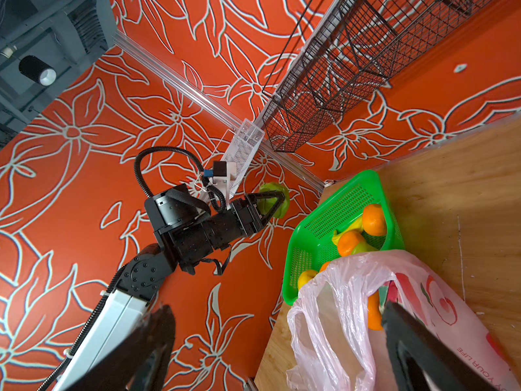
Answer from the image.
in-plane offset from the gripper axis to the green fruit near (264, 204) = It's 1 inch to the left and 5 inches down in the gripper's frame.
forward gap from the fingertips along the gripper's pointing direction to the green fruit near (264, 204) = 12 inches.
